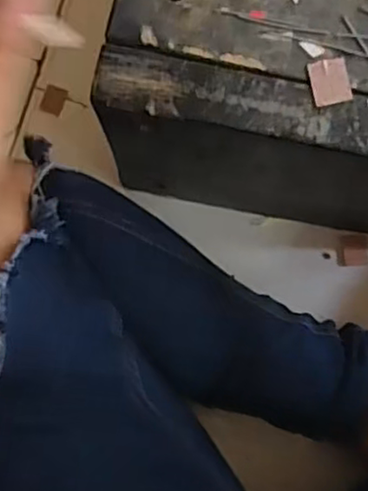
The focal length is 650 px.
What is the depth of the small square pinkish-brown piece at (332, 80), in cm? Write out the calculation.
Endpoints: (324, 58), (334, 106)
Physical size ≈ 2.6 cm
Apparent size = √((334 − 324)² + (106 − 58)²) = 49 px
Distance from the camera = focal length × physical size / apparent size = 650 × 2.6 / 49 = 34.5 cm
